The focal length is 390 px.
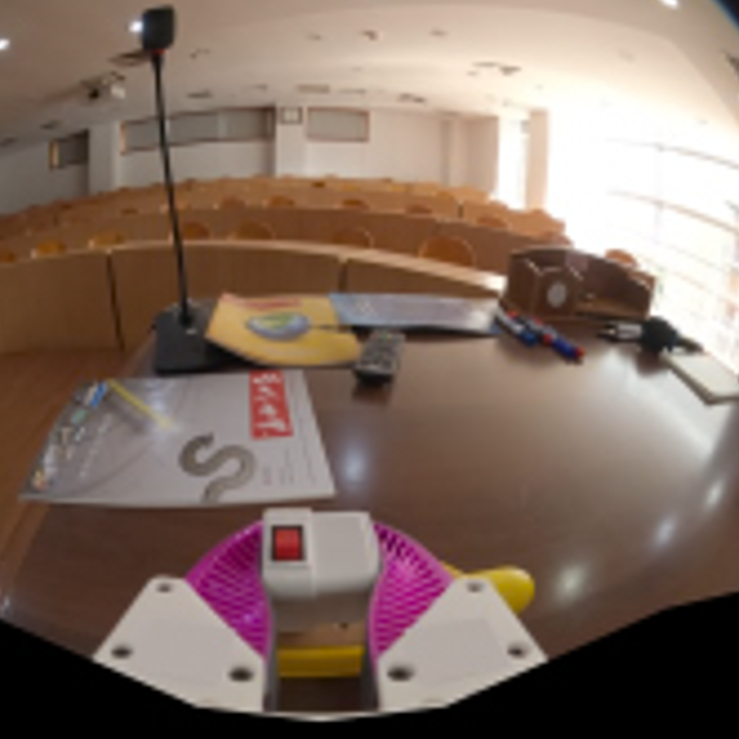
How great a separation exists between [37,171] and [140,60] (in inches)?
202.17

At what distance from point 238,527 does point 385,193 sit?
4282mm

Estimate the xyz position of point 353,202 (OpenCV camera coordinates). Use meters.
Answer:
(-0.123, -1.686, 3.695)

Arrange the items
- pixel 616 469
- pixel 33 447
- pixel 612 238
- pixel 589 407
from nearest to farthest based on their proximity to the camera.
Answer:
pixel 616 469
pixel 589 407
pixel 33 447
pixel 612 238

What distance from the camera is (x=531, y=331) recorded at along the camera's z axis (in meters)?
0.640

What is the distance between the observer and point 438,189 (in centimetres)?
506.1

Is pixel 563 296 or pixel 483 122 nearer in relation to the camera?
pixel 563 296

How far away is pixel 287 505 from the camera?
280mm

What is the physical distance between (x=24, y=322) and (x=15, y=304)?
0.174 m

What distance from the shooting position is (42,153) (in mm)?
4563

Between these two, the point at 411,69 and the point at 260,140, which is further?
the point at 260,140

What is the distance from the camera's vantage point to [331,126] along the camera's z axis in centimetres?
603.9

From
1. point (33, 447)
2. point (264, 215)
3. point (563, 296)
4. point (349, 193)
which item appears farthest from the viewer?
point (349, 193)

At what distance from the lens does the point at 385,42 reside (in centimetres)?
253.1

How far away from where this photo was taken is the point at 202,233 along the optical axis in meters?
2.899

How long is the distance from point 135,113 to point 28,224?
8.417 feet

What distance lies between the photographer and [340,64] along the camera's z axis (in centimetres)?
327.7

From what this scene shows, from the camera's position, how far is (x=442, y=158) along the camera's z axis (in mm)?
6623

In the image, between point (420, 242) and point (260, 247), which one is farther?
point (420, 242)

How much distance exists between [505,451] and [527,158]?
6.563 meters

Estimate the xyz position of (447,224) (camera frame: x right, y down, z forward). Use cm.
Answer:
(63.3, -112.3, 287.2)

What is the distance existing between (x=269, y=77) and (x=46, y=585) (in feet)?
17.223

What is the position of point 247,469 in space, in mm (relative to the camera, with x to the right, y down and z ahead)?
(-101, 85, 308)
